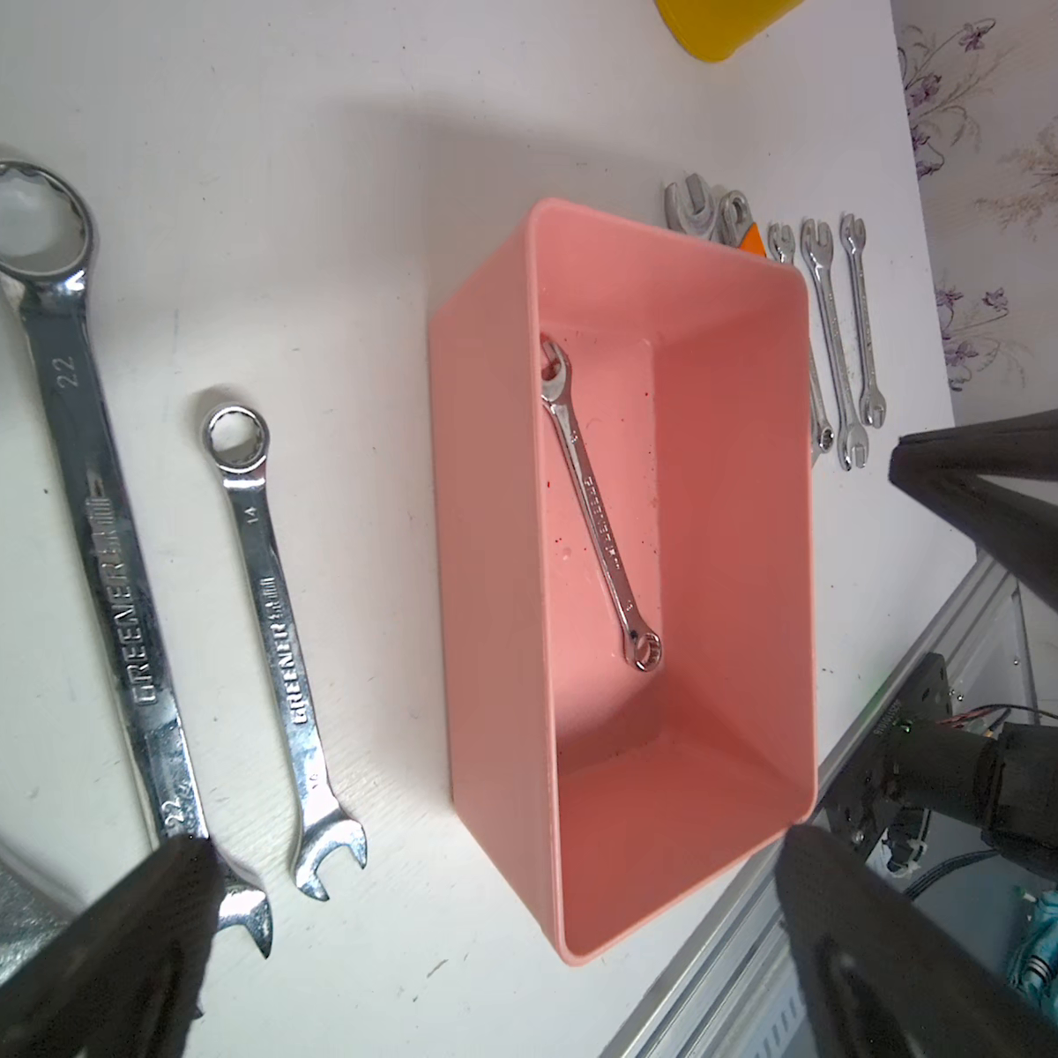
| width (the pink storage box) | 16.6 cm |
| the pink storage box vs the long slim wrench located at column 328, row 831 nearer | the long slim wrench |
